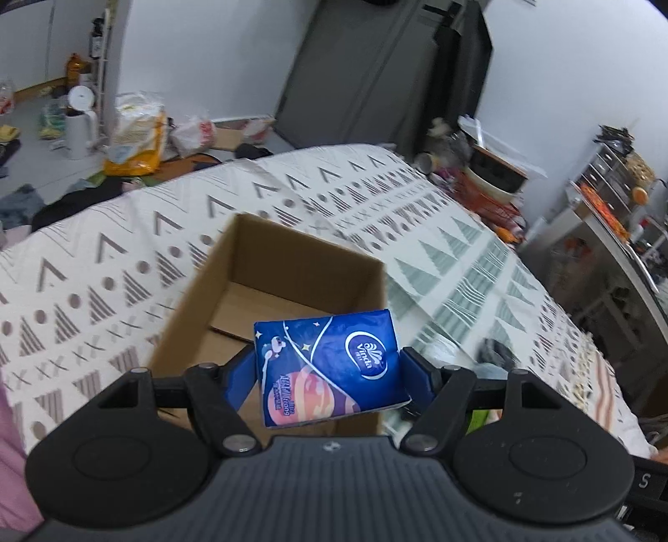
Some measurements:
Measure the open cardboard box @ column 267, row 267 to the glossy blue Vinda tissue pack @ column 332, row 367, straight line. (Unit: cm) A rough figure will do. I'd say 21cm.
